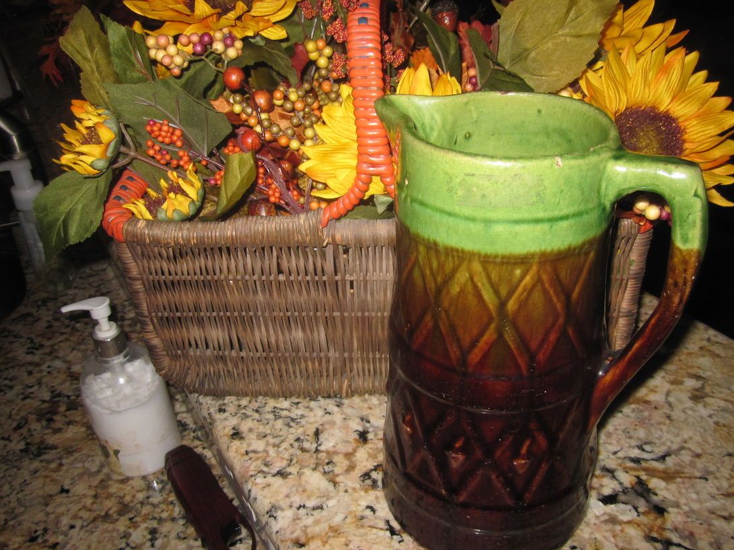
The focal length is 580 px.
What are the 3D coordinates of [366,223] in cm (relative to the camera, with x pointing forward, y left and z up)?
(46, 0, 4)

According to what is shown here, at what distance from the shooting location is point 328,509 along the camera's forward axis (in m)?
0.45

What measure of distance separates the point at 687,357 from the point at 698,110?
290mm

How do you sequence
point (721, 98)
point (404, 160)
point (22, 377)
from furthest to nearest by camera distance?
1. point (22, 377)
2. point (721, 98)
3. point (404, 160)

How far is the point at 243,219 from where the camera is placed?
48 centimetres

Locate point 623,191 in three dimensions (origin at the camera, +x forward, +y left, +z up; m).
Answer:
(0.29, -0.13, 0.04)

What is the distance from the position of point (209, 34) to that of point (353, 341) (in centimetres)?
28

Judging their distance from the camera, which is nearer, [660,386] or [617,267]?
[617,267]

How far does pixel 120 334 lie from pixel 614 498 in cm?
44

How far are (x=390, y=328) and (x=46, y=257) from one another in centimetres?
33

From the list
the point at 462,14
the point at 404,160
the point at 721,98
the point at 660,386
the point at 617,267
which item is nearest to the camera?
the point at 404,160

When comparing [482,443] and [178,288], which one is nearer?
[482,443]

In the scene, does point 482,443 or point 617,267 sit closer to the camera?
point 482,443

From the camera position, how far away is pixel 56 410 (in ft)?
2.13

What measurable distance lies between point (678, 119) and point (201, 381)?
47 cm

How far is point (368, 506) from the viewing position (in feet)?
1.47

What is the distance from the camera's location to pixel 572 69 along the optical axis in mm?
425

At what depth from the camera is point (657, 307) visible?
0.32m

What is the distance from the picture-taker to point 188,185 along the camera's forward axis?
1.65 ft

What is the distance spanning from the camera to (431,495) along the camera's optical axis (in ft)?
1.26

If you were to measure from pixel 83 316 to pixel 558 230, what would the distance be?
2.34 ft

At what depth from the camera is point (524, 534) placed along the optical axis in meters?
0.38

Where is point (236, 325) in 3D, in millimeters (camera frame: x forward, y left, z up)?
(539, 121, -47)
